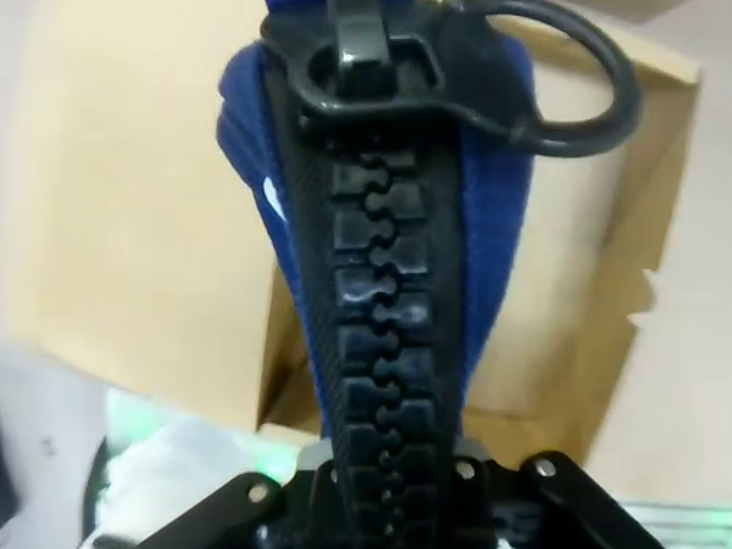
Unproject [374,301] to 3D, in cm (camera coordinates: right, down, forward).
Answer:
(0.1, 0.4, 8.0)

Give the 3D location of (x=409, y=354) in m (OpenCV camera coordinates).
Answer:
(0.007, 0.013, 0.082)

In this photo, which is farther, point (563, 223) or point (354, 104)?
point (563, 223)

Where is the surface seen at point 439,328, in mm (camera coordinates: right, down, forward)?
(12, 9, 81)

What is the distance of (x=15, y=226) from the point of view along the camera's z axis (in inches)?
11.16

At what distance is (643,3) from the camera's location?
0.758 feet

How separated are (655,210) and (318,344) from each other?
0.226 m

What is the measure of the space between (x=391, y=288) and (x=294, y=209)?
2.0 centimetres

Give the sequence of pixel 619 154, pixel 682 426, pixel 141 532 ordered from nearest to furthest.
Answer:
pixel 619 154, pixel 682 426, pixel 141 532

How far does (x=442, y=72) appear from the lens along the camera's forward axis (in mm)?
80

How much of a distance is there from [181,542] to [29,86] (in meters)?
0.298

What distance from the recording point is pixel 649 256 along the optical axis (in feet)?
0.775

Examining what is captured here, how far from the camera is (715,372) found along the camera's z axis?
0.318 meters

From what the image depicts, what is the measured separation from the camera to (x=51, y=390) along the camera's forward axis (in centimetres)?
152.1

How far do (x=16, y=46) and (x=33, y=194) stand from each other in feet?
0.477

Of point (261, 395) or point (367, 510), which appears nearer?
point (367, 510)

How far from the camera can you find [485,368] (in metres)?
0.332

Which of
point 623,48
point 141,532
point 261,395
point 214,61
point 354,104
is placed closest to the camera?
point 354,104

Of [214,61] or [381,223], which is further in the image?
[214,61]

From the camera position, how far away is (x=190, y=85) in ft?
0.768

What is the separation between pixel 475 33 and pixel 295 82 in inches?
1.40

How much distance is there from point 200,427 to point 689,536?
62.0 cm

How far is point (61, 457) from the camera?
1600mm
